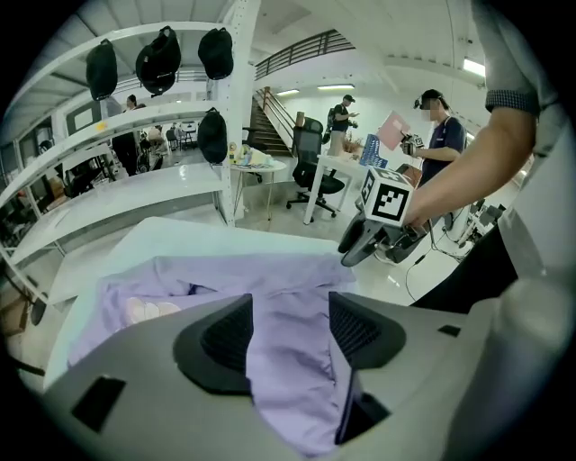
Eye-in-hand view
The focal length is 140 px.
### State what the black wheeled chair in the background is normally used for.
sitting on

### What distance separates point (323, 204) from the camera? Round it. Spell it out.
one hundred seventy-seven centimetres

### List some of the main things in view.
purple cloth, table, grippers, marker cube, shelves, black caps, office chair, stairs, people

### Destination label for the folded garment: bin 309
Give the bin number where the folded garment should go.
The folded garment should go in bin 309.

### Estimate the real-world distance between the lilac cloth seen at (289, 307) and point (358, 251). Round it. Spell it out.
sixteen centimetres

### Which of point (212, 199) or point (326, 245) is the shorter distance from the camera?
point (326, 245)

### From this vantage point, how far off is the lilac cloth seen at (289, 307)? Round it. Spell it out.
twenty centimetres

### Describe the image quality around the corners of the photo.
The corners are dark, with heavy black vignetting from the wide-angle lens.

